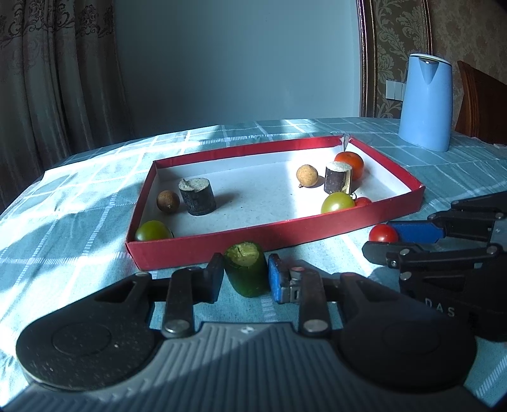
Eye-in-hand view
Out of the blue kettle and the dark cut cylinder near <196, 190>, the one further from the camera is the blue kettle.
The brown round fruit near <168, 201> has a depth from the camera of 0.25 m.
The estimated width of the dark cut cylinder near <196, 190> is 0.03 m.
